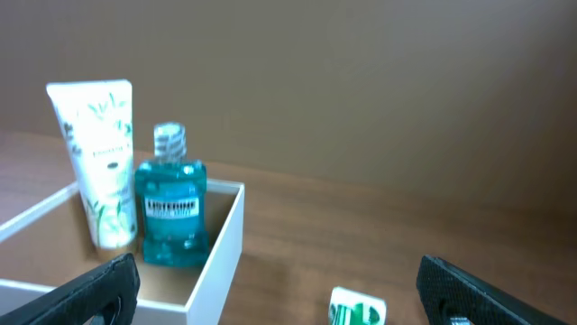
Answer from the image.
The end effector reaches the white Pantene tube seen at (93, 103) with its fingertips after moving nineteen centimetres to the left, zero centimetres up and twenty-one centimetres forward.
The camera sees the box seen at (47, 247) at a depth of twenty-nine centimetres.
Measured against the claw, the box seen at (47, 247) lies left.
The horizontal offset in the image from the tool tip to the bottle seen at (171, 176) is twelve centimetres to the left.
